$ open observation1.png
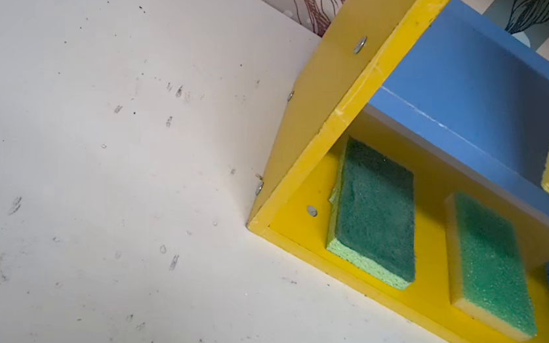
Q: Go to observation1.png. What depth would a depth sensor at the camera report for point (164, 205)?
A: about 0.302 metres
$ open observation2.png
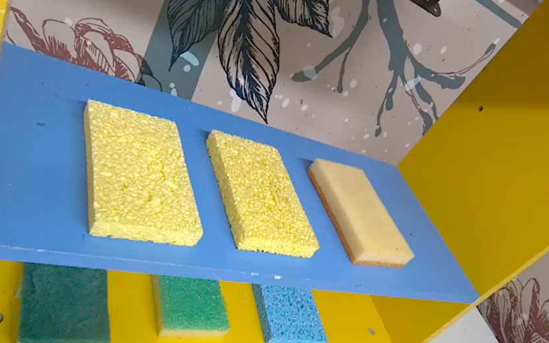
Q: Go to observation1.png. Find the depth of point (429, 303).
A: about 0.352 metres
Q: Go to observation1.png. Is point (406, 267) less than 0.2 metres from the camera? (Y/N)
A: N
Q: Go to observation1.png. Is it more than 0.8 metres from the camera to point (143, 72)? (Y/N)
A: N
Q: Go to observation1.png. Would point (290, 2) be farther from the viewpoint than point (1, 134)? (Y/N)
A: Y
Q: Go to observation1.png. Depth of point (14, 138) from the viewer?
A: about 0.278 metres
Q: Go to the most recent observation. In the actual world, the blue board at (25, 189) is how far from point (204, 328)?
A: about 0.213 metres
